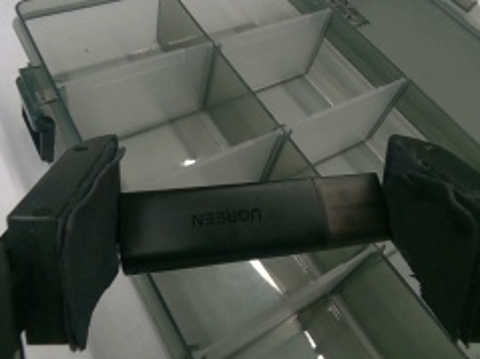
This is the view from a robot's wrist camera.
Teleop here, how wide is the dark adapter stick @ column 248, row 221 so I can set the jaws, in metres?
About 0.014 metres.

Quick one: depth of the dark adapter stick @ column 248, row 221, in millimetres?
About 85 millimetres.

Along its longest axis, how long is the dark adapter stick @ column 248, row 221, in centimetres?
About 5.3 centimetres.

